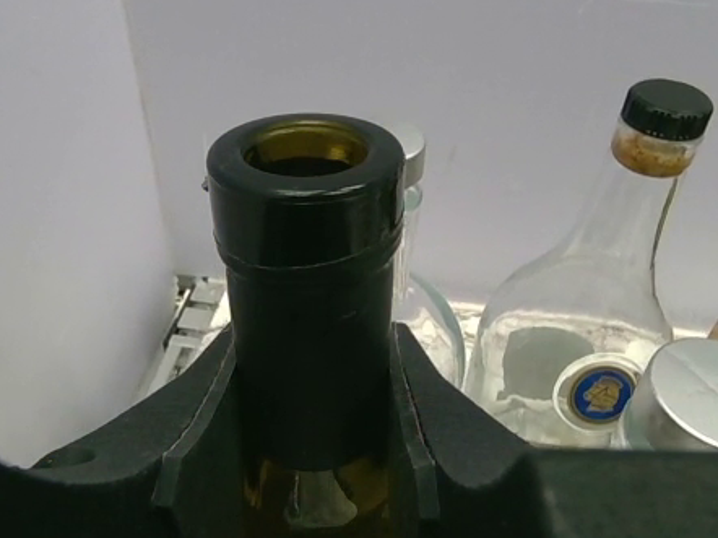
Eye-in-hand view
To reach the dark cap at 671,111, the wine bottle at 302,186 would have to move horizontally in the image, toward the right.
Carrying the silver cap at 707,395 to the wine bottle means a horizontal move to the left in the frame.
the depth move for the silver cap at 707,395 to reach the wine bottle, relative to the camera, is closer
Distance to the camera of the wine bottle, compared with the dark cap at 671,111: closer.
